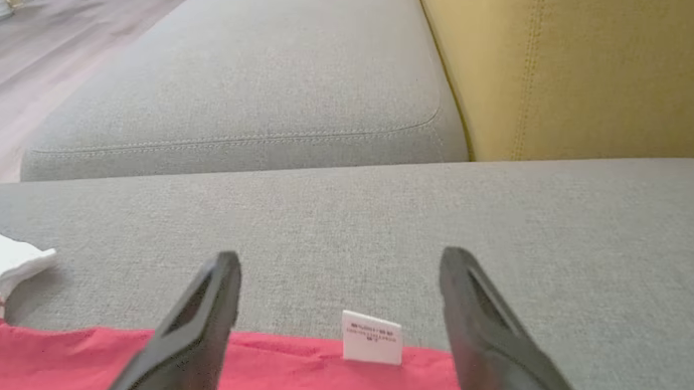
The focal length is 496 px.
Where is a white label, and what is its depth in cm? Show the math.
Location: (372, 337)
Edge pixels: (342, 334), (403, 340)
Size in pixels = √((403 - 342)² + (340 - 334)²) = 61 px
True size ≈ 2.7 cm
Depth = focal length × true size / size in pixels = 496 × 2.7 / 61 = 22.0 cm
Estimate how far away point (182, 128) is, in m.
0.581
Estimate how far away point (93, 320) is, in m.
0.276
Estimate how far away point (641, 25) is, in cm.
41.3
